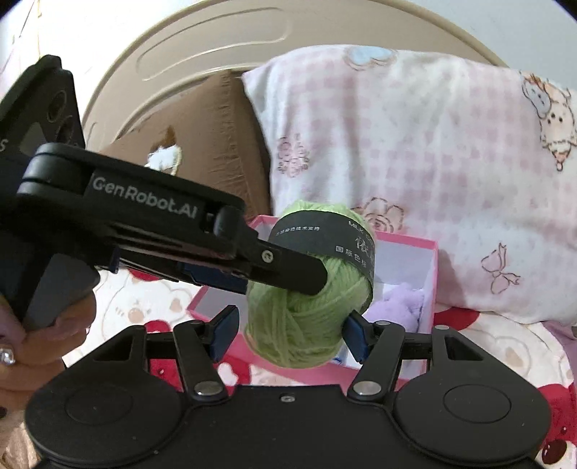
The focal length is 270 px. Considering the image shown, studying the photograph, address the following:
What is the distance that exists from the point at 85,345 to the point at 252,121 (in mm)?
616

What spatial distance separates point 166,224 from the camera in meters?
0.074

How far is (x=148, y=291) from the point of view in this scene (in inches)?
22.67

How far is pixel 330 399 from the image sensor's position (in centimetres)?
5.6

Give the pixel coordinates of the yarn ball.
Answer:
(307, 324)

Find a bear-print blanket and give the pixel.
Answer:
[505,360]

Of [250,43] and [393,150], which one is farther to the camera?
[250,43]

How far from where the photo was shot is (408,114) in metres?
0.301

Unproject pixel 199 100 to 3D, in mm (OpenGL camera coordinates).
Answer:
(-192, 337, -507)

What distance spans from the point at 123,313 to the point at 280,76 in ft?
1.972

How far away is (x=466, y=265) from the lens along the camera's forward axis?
1.068 feet

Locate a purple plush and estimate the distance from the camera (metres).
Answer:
(400, 307), 0.384 metres

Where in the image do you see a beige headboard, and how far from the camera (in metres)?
(216, 54), 0.480 metres

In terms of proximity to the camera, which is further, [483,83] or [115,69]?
[115,69]

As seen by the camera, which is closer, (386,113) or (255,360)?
(386,113)

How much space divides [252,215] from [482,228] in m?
0.396

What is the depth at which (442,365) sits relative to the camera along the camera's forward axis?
2.45 inches

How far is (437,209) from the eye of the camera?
331 mm

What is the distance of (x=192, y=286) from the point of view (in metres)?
0.558

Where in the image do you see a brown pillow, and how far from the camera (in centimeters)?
(216, 119), 49.8 centimeters

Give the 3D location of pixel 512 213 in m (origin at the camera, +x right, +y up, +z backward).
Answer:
(0.297, 0.051, -0.257)

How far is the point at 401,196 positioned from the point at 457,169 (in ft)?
0.315
